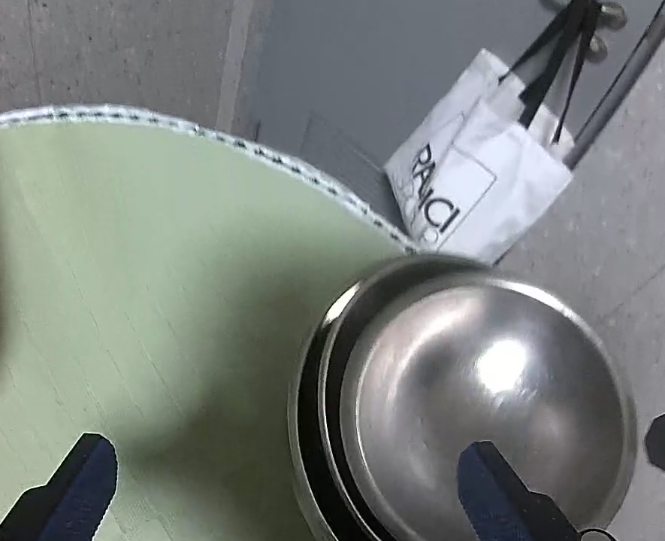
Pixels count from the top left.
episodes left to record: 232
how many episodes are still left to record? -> 232 episodes
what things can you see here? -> there are nested metal bowls, a green surface with a stitched edge, a white tote bag with dark handles, and two gripper fingers.
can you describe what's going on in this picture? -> a gripper is held over some shiny metal bowls stacked on a rounded green surface, with a white bag hanging in the background.
Which of the two, the spot at (146, 91) or the spot at (153, 15), is further from the camera? Answer in a sentence. -> My answer is the spot at (146, 91).
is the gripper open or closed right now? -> it's open, with its two fingers spread well apart.
How far does the white tote bag @ (479, 173) lie from the point of view of this shot in centimeters? No need to be exact. Answer in a sentence. -> It's 66 cm away.
